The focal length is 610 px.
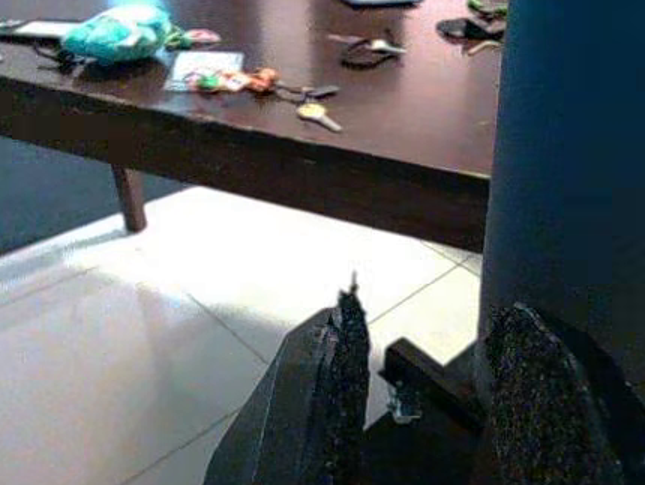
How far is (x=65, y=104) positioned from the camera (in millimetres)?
501

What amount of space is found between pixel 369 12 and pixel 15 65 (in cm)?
38.8

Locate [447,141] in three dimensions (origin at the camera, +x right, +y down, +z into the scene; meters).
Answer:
(0.088, -0.071, 0.423)

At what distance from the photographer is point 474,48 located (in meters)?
0.614

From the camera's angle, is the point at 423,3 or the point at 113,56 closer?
the point at 113,56

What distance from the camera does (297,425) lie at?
0.243 feet

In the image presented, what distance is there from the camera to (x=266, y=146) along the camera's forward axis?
1.435ft

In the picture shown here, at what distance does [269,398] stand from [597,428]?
0.134ft

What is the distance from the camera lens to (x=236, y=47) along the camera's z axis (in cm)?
58.6

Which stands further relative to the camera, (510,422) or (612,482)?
(510,422)

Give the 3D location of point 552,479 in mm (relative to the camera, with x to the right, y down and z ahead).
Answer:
(30, 31, 77)

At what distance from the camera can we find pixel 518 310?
0.309ft

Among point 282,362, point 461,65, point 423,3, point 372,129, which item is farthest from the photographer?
point 423,3

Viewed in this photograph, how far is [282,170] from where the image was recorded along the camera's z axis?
44.5cm

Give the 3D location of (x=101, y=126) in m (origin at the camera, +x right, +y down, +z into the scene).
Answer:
(-0.174, -0.092, 0.498)

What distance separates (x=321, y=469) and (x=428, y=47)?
59.5cm

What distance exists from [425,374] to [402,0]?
538 mm

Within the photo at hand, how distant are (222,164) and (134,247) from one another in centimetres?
99.0

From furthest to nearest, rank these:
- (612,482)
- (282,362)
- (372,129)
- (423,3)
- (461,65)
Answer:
1. (423,3)
2. (461,65)
3. (372,129)
4. (282,362)
5. (612,482)

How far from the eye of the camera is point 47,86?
19.65 inches

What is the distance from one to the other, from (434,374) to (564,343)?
0.880 m

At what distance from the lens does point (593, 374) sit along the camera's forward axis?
7.6 centimetres

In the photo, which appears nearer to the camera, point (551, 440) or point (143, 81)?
point (551, 440)
